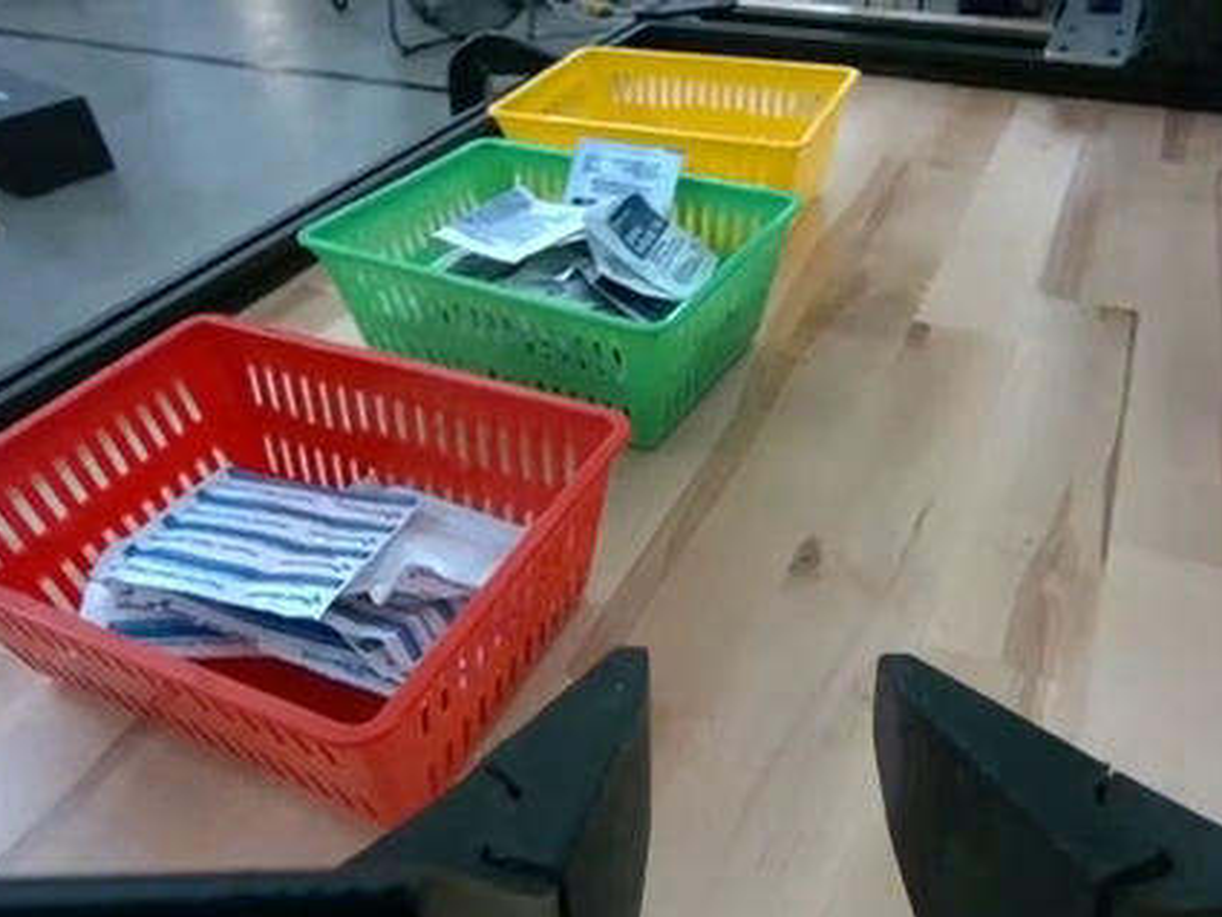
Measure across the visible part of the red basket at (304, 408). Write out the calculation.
Physical size ≈ 15.3 cm
Opposite edges: (31, 416), (550, 640)
Size in the image = √((550 − 31)² + (640 − 416)²) = 565 px
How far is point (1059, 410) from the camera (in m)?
0.341
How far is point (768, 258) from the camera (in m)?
0.342
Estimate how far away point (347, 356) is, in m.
0.270
